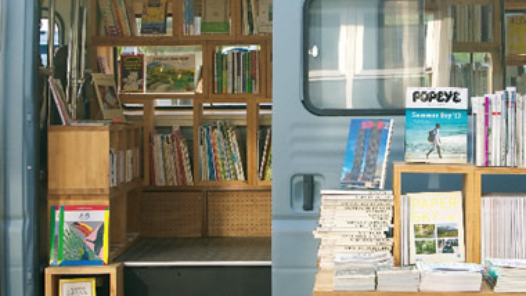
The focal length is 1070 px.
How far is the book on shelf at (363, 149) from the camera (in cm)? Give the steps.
Opposite edges: (371, 118), (361, 188)
Physical span ≈ 34.6 cm
Apparent span = √((371 − 361)² + (188 − 118)²) = 71 px
Distance from the camera = focal length × physical span ÷ apparent span = 1070 × 34.6 ÷ 71 = 521.4 cm
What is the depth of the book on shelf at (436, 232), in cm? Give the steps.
Opposite edges: (432, 192), (432, 262)
Physical span ≈ 31.5 cm
Apparent span = 262 − 192 = 70 px
Distance from the camera = focal length × physical span ÷ apparent span = 1070 × 31.5 ÷ 70 = 481.5 cm
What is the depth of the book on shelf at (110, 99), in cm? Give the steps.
Opposite edges: (100, 73), (113, 120)
Physical span ≈ 33.3 cm
Apparent span = √((113 − 100)² + (120 − 73)²) = 49 px
Distance from the camera = focal length × physical span ÷ apparent span = 1070 × 33.3 ÷ 49 = 727.2 cm
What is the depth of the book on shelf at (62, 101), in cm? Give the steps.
Opposite edges: (50, 76), (69, 125)
Physical span ≈ 29.1 cm
Apparent span = √((69 − 50)² + (125 − 76)²) = 53 px
Distance from the camera = focal length × physical span ÷ apparent span = 1070 × 29.1 ÷ 53 = 587.5 cm
